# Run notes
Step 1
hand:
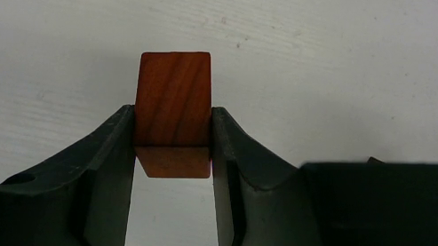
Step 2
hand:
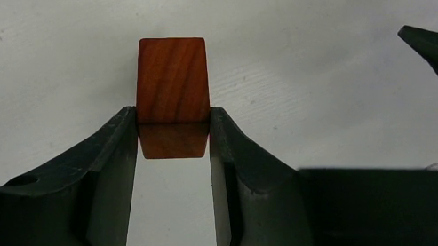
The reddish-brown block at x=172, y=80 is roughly 3 centimeters across.
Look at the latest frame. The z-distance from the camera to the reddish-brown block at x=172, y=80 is 15 centimeters.
